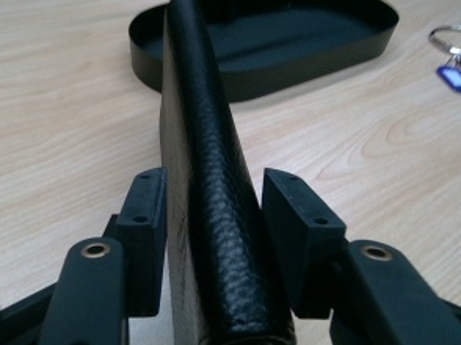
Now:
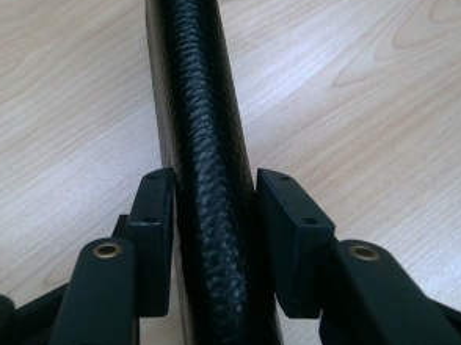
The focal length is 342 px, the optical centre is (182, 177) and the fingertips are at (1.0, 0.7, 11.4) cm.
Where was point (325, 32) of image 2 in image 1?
[306, 142]
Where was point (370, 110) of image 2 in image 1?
[351, 199]
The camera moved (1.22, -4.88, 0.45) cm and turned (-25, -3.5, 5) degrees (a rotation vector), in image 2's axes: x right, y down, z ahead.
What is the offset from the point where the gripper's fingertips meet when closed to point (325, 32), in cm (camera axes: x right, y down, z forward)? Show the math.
Match in image 1: (306, 142)
Lens distortion: small
Without the rotation = (306, 142) rotated by (25, 3.5, -5) degrees = (342, -46)
Shift in y = -46 - 32 = -78 px
Pixels from centre = -46 - 177 = -223 px
Depth = (focal length × move down - pixels from centre × move ahead) / shift = (342 × (-4.88) - (-223) × 0.45) / (-78) = (-1668.96 - (-100.35)) / (-78) = -1568.61 / (-78) = 20.1 cm
Right of the camera = (x - centre x) × depth / focal length = (325 - 182) × 20.1 / 342 = 8.4 cm
Down from the camera = (y - centre y) × depth / focal length = (32 - 177) × 20.1 / 342 = -8.5 cm
Offset = (right, down, depth) - fingertips = (8.4, -8.5, 20.1) - (1.0, 0.7, 11.4) = (7.4, -9.2, 8.7) cm
Between the fingers? no
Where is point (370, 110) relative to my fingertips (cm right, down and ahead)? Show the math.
Match in image 1: (351, 199)
Lens distortion: small
Without the rotation = (351, 199) rotated by (25, 3.5, -5) degrees = (388, 23)
Shift in y = 23 - 110 = -87 px
Pixels from centre = 23 - 177 = -154 px
Depth = (focal length × move down - pixels from centre × move ahead) / shift = (342 × (-4.88) - (-154) × 0.45) / (-87) = (-1668.96 - (-69.3)) / (-87) = -1599.66 / (-87) = 18.4 cm
Right of the camera ≈ 10.3 cm
Down from the camera ≈ -3.6 cm
Offset = (right, down, depth) - fingertips = (10.3, -3.6, 18.4) - (1.0, 0.7, 11.4) = (9.3, -4.3, 7.0) cm
Between the fingers? no
